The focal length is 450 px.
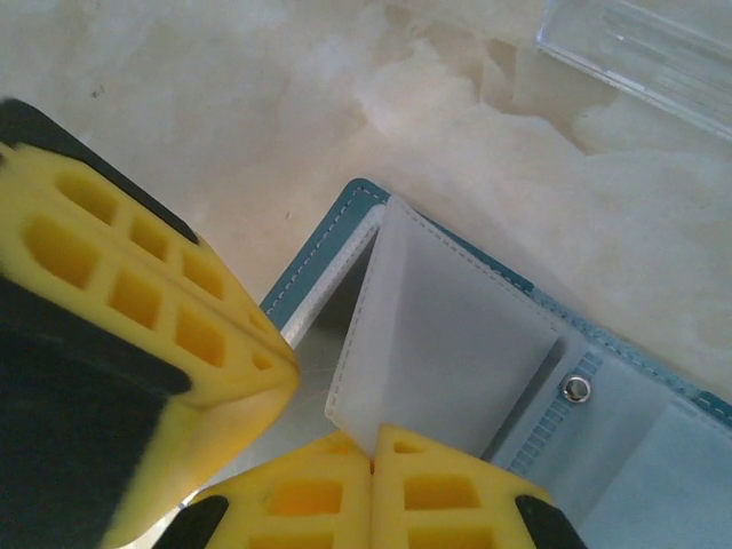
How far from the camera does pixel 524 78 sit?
0.130 meters

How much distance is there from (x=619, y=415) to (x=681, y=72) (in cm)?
9.3

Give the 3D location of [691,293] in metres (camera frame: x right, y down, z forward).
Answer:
(0.080, 0.003, 0.110)

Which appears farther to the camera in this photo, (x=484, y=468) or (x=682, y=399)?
(x=682, y=399)

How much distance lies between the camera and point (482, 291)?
0.109m

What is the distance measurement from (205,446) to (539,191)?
0.103 metres

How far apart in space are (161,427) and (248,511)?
16 mm

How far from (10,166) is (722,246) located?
0.147 meters

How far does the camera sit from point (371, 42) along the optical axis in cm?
14.3

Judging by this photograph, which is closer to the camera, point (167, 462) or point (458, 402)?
point (167, 462)

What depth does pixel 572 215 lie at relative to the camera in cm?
12.0

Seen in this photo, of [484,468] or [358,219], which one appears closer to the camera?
[484,468]

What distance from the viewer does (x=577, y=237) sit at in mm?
118

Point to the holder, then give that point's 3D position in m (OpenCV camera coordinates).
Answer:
[321, 246], at (-0.013, -0.010, 0.131)

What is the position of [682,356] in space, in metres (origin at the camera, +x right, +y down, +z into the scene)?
(0.077, 0.019, 0.108)

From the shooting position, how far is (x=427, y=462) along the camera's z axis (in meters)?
0.074

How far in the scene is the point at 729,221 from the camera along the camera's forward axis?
0.365 ft

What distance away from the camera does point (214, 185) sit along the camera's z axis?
14.5cm
